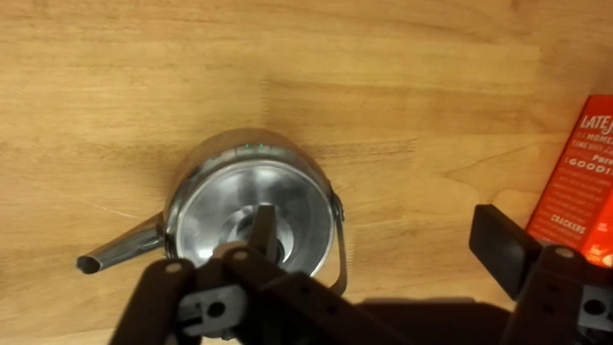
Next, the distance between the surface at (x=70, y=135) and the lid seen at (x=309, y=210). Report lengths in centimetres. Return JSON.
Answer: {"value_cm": 17.4}
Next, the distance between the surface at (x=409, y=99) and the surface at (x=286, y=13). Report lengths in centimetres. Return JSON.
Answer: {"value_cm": 12.0}
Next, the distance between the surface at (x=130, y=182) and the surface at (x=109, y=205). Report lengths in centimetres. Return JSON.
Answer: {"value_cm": 2.3}
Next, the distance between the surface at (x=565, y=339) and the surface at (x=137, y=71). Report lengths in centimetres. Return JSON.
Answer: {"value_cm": 26.2}
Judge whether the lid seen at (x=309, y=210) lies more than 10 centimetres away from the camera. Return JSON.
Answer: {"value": true}
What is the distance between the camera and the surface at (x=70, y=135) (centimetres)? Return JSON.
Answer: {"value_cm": 25.1}
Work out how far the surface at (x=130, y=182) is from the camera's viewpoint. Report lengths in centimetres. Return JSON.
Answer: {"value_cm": 26.9}
